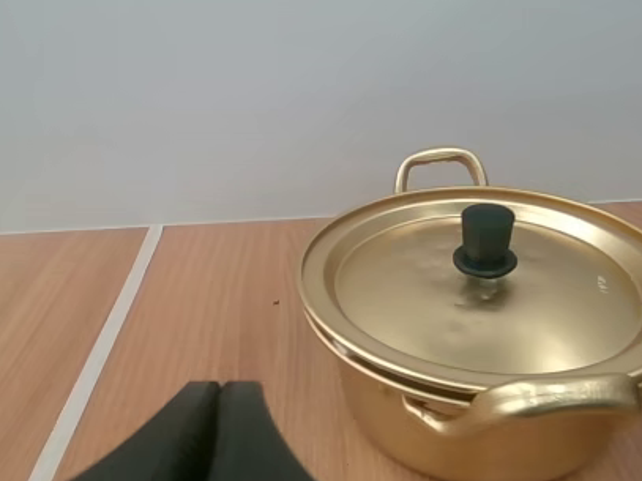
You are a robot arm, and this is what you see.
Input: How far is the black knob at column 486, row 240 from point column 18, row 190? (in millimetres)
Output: approx. 391 millimetres
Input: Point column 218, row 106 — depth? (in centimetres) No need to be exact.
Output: approx. 45 centimetres
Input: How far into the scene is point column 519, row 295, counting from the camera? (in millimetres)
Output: approx. 262 millimetres
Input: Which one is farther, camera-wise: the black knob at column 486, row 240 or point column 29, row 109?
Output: point column 29, row 109
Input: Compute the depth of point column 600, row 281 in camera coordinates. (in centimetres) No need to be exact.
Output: approx. 27 centimetres
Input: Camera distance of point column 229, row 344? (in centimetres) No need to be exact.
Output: approx. 36 centimetres
